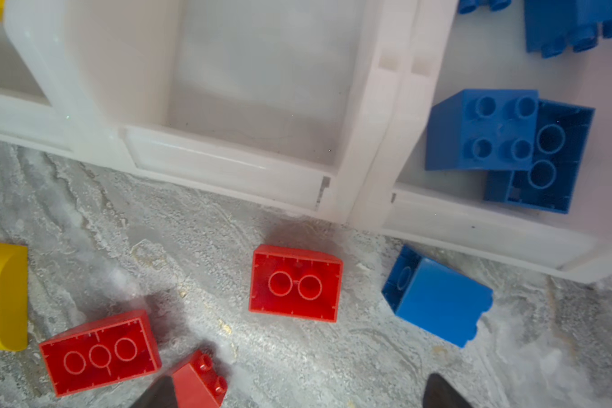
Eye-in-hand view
Taking error as where the robot ended minus where it should be, in image x increasing rightward: if it should be at the blue brick at pixel 483,123 but ended at the red lego at pixel 106,351, is the error negative or positive?
A: negative
B: positive
A
Taking image rows numbered from the top, is the row of the blue brick at pixel 483,123 minus the row of the blue lego at pixel 432,296 negative or positive?
A: positive
B: negative
B
Which direction, left or right, in the camera's frame, would you tell someone to slide the blue brick at pixel 483,123 so it sits level with the gripper side to side?
A: right
B: left
B
In OpenGL-style texture coordinates with v = 0 at the bottom of the image, which has the greater v, the red lego at pixel 106,351 or the blue brick at pixel 483,123?
A: the blue brick
B: the red lego
A
Which way would you flick the red lego at pixel 106,351, left or right from the camera's view, to widen its gap to the blue lego at pixel 432,296?
A: left
B: right
A
In a 1x2 grid whose cells are indexed by decreasing x, which cell contains the blue lego at pixel 432,296, column 0 or column 1?
A: column 1
B: column 0
B
